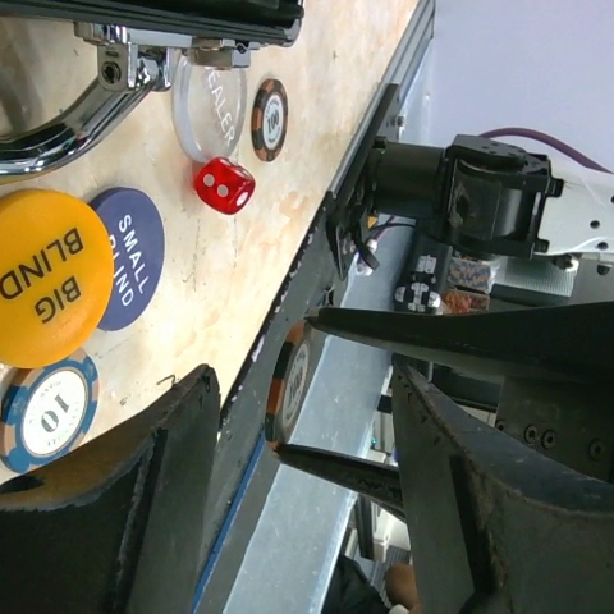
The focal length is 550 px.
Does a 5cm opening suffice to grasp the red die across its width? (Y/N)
Y

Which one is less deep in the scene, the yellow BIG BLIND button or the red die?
The yellow BIG BLIND button

